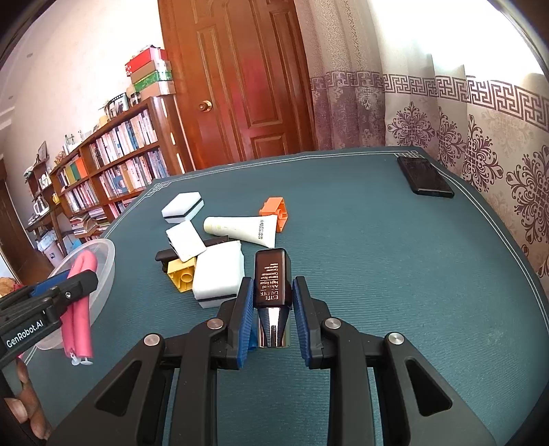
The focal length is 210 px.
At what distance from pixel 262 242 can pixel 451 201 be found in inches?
11.45

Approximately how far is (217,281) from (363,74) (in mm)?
584

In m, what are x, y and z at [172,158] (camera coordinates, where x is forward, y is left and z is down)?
(1.035, 0.546, -0.391)

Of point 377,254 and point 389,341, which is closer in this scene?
point 389,341

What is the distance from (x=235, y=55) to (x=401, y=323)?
48.85 inches

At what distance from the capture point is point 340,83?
0.449m

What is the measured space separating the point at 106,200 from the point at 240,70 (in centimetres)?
133.2

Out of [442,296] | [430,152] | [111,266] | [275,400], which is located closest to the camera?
[275,400]

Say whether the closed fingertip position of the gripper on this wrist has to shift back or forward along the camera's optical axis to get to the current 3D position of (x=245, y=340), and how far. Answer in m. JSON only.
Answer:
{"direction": "back", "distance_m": 0.054}

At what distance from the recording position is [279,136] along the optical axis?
1.078 metres

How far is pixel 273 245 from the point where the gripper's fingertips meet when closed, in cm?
11.0

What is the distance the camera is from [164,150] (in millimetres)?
984

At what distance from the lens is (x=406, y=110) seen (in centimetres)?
37.5

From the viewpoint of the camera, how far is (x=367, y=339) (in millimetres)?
68

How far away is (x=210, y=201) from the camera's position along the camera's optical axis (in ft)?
1.222

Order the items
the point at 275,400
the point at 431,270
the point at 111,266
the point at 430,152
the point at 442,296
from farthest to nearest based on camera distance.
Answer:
the point at 430,152, the point at 111,266, the point at 431,270, the point at 442,296, the point at 275,400

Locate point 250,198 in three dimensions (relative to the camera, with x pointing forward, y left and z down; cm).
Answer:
(34.7, 3.3, -5.1)

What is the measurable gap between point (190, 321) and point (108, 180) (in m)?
1.575

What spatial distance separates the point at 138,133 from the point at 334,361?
1.388 meters

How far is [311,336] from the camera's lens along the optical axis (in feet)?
0.232

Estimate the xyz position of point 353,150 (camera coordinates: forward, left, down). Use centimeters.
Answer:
(46.0, -20.1, -19.0)

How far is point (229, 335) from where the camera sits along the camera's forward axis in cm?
7.2

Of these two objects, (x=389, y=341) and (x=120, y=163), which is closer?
(x=389, y=341)

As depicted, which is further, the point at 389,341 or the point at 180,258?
the point at 180,258

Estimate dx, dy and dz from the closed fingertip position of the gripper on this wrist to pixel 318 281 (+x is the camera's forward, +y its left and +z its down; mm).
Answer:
(59, -43, 12)

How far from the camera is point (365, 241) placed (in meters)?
0.215

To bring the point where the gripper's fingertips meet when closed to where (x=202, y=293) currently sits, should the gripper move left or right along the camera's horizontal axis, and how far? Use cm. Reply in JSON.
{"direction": "left", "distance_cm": 6.2}
